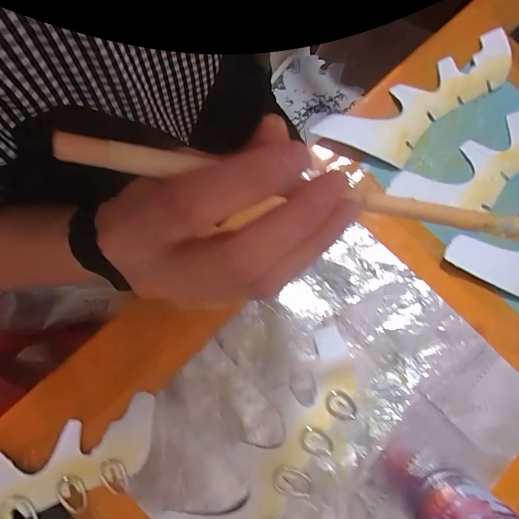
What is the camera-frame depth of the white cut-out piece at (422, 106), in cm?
33.2
